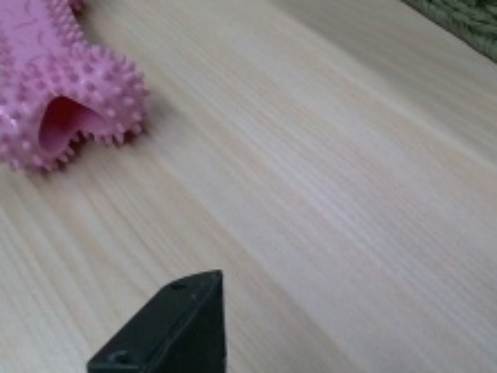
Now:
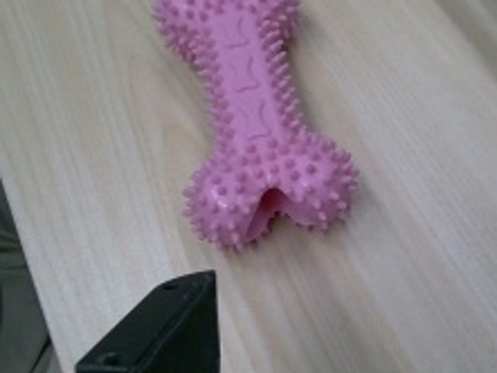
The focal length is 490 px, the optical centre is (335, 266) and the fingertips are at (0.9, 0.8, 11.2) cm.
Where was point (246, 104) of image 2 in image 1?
[25, 35]
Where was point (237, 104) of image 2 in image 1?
[16, 37]
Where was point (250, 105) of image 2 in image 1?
[29, 35]
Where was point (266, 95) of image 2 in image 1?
[45, 26]
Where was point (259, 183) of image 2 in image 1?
[43, 91]
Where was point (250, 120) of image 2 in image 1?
[30, 46]
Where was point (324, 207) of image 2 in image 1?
[112, 105]
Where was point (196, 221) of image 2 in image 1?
out of view
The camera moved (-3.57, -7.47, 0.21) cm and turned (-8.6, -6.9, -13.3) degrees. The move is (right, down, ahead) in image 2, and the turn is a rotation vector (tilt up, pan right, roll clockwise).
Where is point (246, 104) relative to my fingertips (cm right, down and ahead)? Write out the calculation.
Match in image 1: (25, 35)
Lens distortion: small
Without the rotation = (25, 35) rotated by (8.6, 6.9, 13.3) degrees = (147, -107)
Shift in y = -107 - 104 = -211 px
Pixels from centre = -107 - 266 = -373 px
Depth = (focal length * move down - pixels from centre * move ahead) / shift = (490 * (-7.47) - (-373) * 0.21) / (-211) = (-3660.3 - (-78.33)) / (-211) = -3581.97 / (-211) = 17.0 cm
Right of the camera = (x - centre x) * depth / focal length = (246 - 335) * 17.0 / 490 = -3.1 cm
Down from the camera = (y - centre y) * depth / focal length = (104 - 266) * 17.0 / 490 = -5.6 cm
From the fingertips = (right, down, depth) - fingertips = (-3.1, -5.6, 17.0) - (0.9, 0.8, 11.2) = (-4.0, -6.4, 5.8) cm
If I closed now, would that point be between the fingertips? no
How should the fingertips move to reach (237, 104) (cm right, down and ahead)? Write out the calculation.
Match in image 1: (16, 37)
Lens distortion: small
Without the rotation = (16, 37) rotated by (8.6, 6.9, 13.3) degrees = (138, -106)
Shift in y = -106 - 104 = -210 px
Pixels from centre = -106 - 266 = -372 px
Depth = (focal length * move down - pixels from centre * move ahead) / shift = (490 * (-7.47) - (-372) * 0.21) / (-210) = (-3660.3 - (-78.12)) / (-210) = -3582.18 / (-210) = 17.1 cm
Right of the camera = (x - centre x) * depth / focal length = (237 - 335) * 17.1 / 490 = -3.4 cm
Down from the camera = (y - centre y) * depth / focal length = (104 - 266) * 17.1 / 490 = -5.7 cm
From the fingertips = (right, down, depth) - fingertips = (-3.4, -5.7, 17.1) - (0.9, 0.8, 11.2) = (-4.3, -6.5, 5.9) cm
If I closed now, would that point be between the fingertips? no
